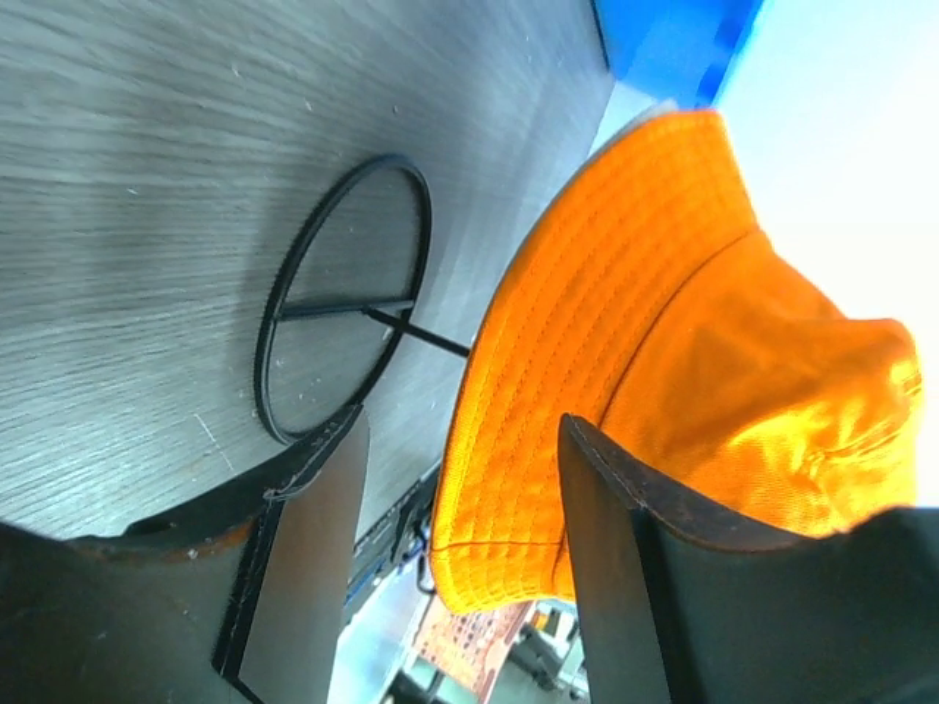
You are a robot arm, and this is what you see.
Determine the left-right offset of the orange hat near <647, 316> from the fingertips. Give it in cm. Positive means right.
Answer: +6.2
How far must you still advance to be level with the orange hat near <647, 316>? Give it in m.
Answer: 0.051
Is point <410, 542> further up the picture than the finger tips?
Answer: no
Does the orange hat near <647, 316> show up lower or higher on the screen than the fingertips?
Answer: higher
